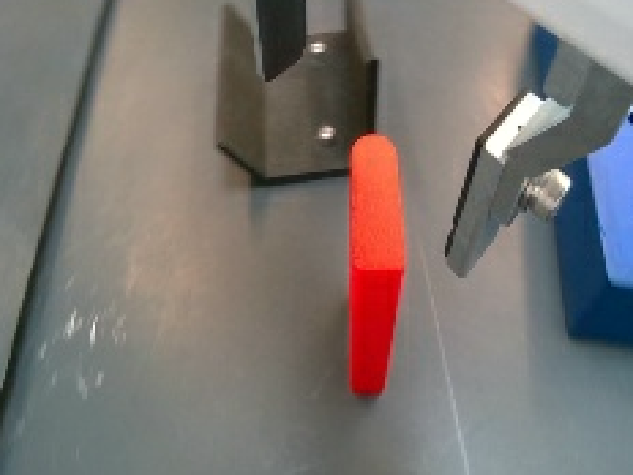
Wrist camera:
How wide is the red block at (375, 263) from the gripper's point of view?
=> 2.0cm
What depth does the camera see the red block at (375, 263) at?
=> 15.9cm
